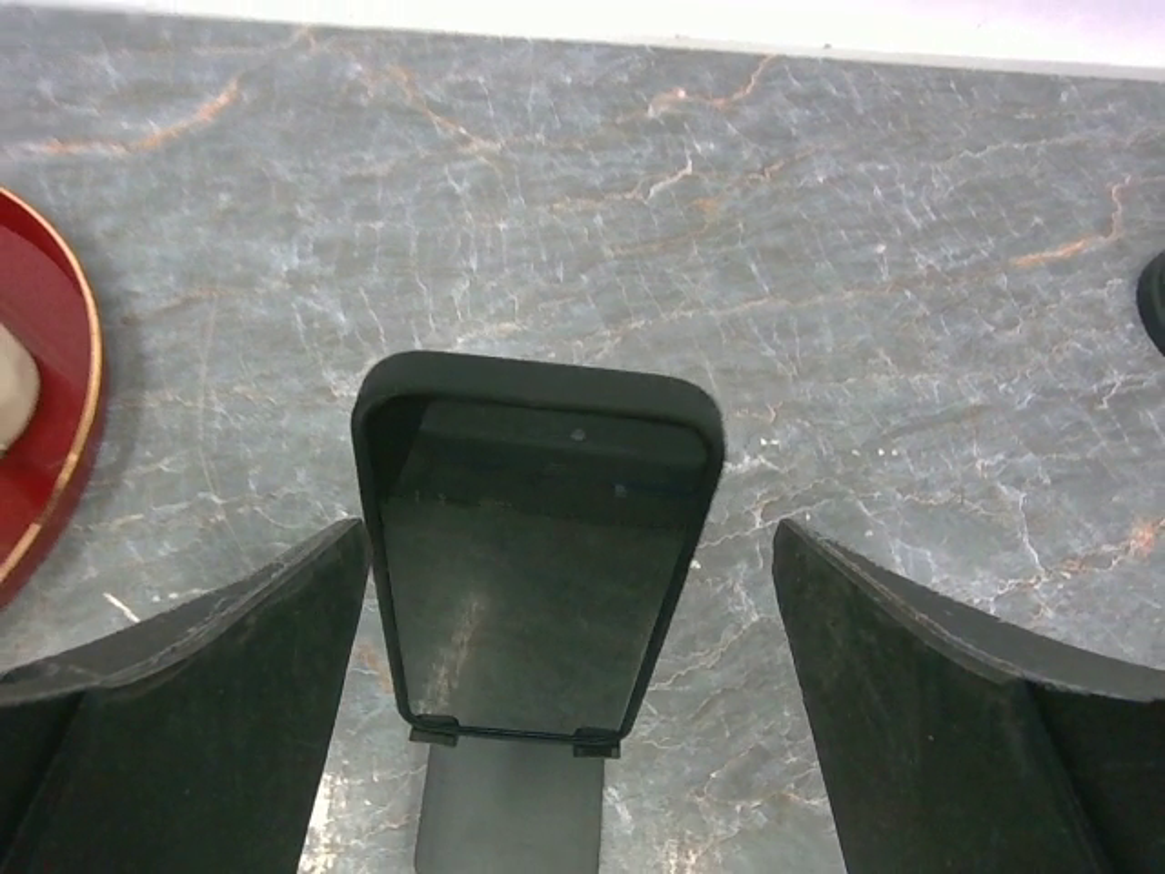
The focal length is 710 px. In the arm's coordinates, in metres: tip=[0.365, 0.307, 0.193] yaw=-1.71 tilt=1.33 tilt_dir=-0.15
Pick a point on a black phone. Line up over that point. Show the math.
Black phone: at (528, 547)
Spot straight below the gripper: (567, 560)
Gap right in the picture ≈ -0.008 m
Gap up in the picture ≈ 0.003 m
Picture right, in the arm's axes = (cos(yaw), sin(yaw)) = (cos(-1.71), sin(-1.71)) = (-0.139, -0.990)
Picture up, in the arm's axes = (-sin(yaw), cos(yaw)) = (0.990, -0.139)
Move = gap right × picture right + gap up × picture up = -0.008 × (-0.139, -0.990) + 0.003 × (0.990, -0.139) = (0.004, 0.008) m
Target = tip + move = (0.365, 0.307) + (0.004, 0.008) = (0.369, 0.315) m
Distance to move = √(0.004² + 0.008²) = 0.009 m
Lined up already (within 0.02 m)? 0.009 < 0.02, so yes
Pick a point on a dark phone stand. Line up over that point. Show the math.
Dark phone stand: at (510, 809)
Spot straight below the gripper: (567, 560)
Gap right in the picture ≈ -0.017 m
Gap up in the picture ≈ -0.054 m
Picture right, in the arm's axes = (cos(yaw), sin(yaw)) = (cos(-1.71), sin(-1.71)) = (-0.139, -0.990)
Picture up, in the arm's axes = (-sin(yaw), cos(yaw)) = (0.990, -0.139)
Move = gap right × picture right + gap up × picture up = -0.017 × (-0.139, -0.990) + (-0.054) × (0.990, -0.139) = (-0.051, 0.024) m
Target = tip + move = (0.365, 0.307) + (-0.051, 0.024) = (0.314, 0.331) m
Distance to move = √((-0.051)² + 0.024²) = 0.056 m
Lined up already (within 0.02 m)? 0.056 ≥ 0.02, so no
